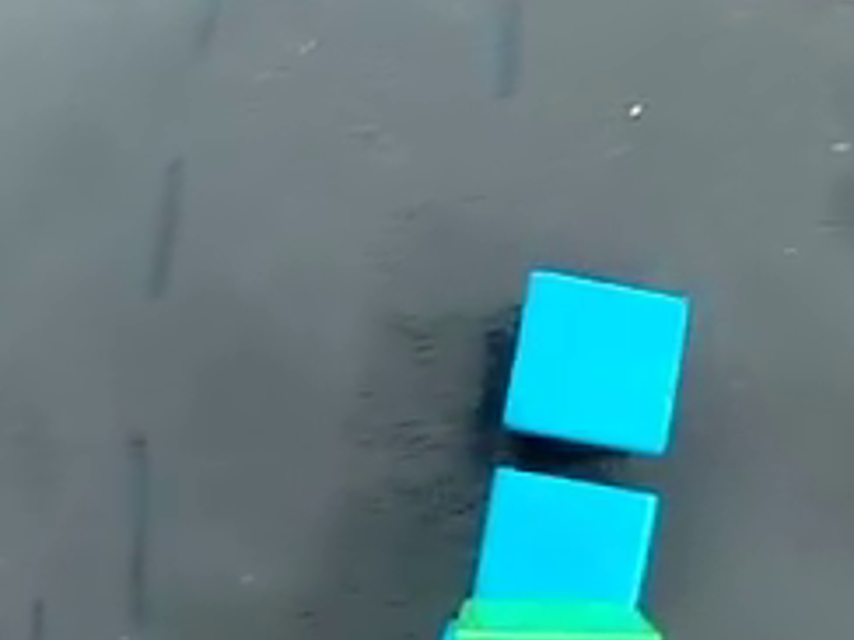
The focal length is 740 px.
Is the end blue cube at 603,344 narrow enough relative to a 6 centimetres gripper opening? Return a boolean.
true

Must the end blue cube at 603,344 go left or right to be in the horizontal centre of the picture?
left

